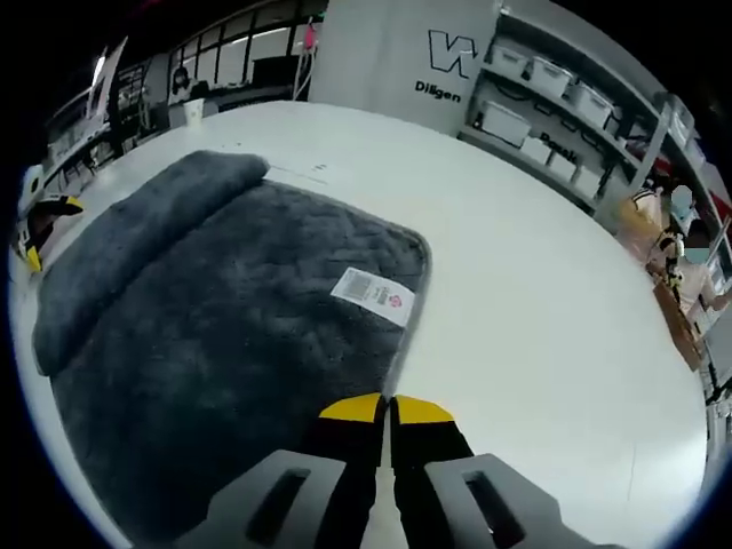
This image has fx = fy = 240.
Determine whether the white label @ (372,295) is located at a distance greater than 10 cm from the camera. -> yes
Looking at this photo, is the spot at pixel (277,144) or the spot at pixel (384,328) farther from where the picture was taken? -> The spot at pixel (277,144) is farther.
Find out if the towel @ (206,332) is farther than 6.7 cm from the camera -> yes
